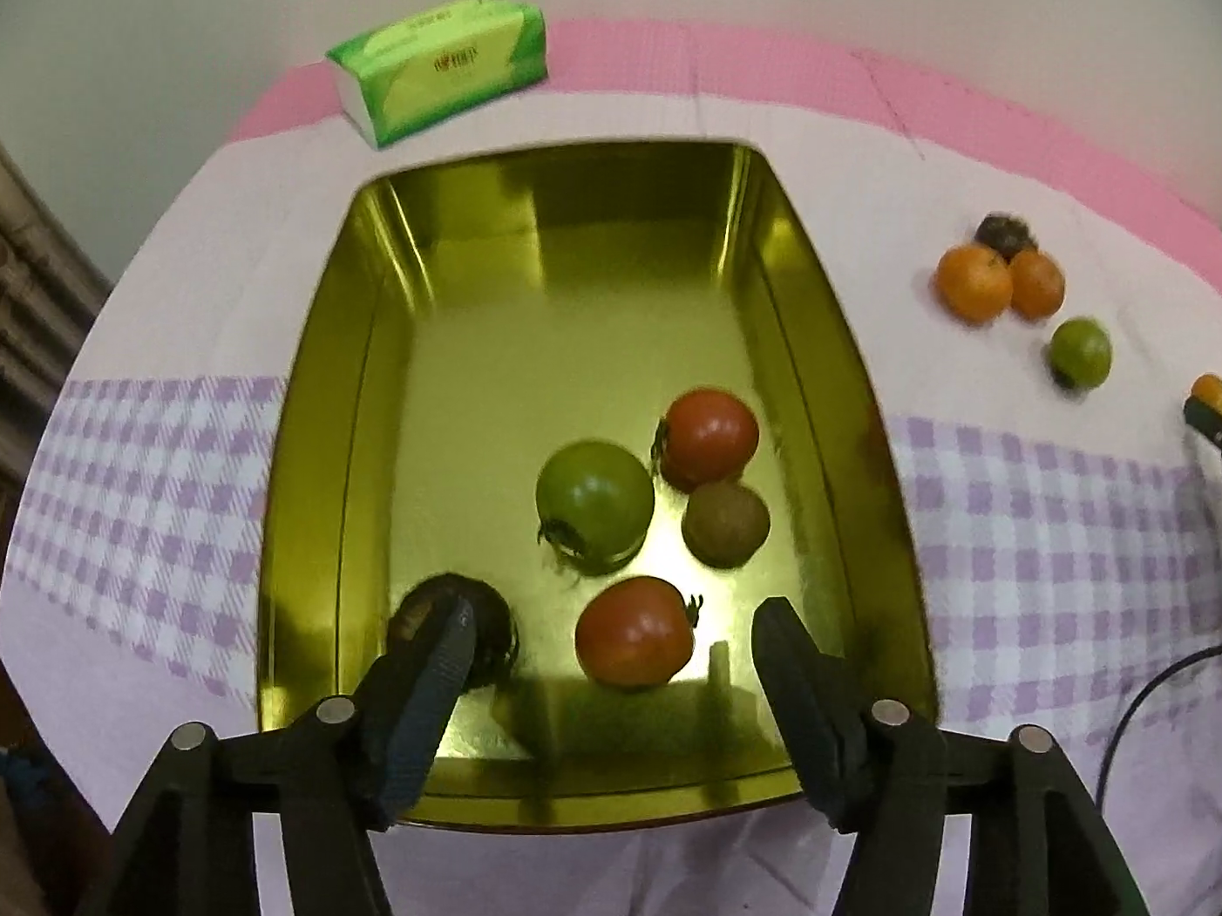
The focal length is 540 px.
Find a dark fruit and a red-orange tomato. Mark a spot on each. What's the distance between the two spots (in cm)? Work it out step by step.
Dark fruit: pixel (726, 524), depth ~ 15.9 cm
Red-orange tomato: pixel (706, 437), depth ~ 16.4 cm
Gap in the image plane ~ 2.7 cm
Depth gap = 16.4 - 15.9 = 0.5 cm
Distance = sqrt(gap in the image plane**2 + depth gap**2) = sqrt(2.7**2 + 0.5**2) = 2.7 cm
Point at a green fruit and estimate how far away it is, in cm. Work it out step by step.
Position in the image: (595, 496)
Opposite edges: (545, 463), (643, 540)
Size in pixels = sqrt((643 - 545)**2 + (540 - 463)**2) = 125 px
Actual size ~ 3.6 cm
Distance = focal length * actual size / size in pixels = 540 * 3.6 / 125 = 15.6 cm
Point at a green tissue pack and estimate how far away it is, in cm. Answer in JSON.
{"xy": [406, 75], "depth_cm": 24.8}
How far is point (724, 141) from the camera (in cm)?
19.3
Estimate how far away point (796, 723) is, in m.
0.083
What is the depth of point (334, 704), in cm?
7.4
